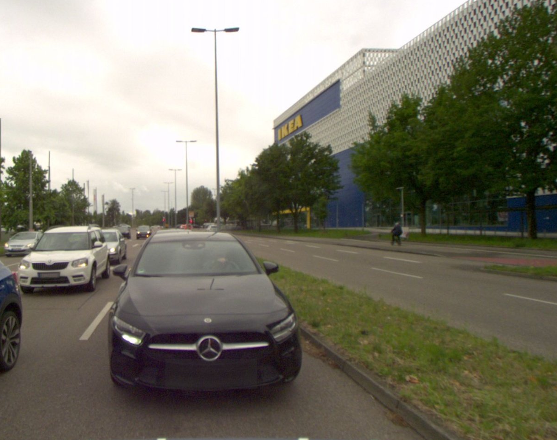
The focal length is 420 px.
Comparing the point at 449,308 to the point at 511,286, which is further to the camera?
the point at 511,286

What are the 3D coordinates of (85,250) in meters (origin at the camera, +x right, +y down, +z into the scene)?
(-5.35, 0.83, 10.67)

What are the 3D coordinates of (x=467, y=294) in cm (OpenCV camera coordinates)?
(416, 177, 1153)

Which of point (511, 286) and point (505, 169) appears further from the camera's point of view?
point (505, 169)

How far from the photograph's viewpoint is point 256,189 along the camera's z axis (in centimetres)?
7380

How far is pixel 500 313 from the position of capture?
29.6ft

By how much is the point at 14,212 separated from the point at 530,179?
46327 millimetres

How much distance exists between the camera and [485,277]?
52.0 ft

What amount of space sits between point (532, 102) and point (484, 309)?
25.6 metres

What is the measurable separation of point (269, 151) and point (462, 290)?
62500 millimetres

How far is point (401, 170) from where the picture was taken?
43081 millimetres

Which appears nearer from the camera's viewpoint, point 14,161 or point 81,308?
point 81,308

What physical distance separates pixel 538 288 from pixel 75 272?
1218 centimetres

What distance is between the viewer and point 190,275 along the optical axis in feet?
21.1

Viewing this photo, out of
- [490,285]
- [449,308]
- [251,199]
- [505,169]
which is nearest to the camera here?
[449,308]

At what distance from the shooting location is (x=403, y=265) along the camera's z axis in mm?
19482

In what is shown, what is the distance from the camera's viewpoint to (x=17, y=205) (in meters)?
40.6

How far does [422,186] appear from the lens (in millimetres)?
44685

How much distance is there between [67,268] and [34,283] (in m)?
0.78

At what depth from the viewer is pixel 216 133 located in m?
22.9

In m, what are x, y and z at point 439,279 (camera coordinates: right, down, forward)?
(4.57, 1.84, 14.71)

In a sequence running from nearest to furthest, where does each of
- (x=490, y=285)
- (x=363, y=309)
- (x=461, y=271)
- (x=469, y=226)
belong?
(x=363, y=309)
(x=490, y=285)
(x=461, y=271)
(x=469, y=226)

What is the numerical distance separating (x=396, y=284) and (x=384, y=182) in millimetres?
32681
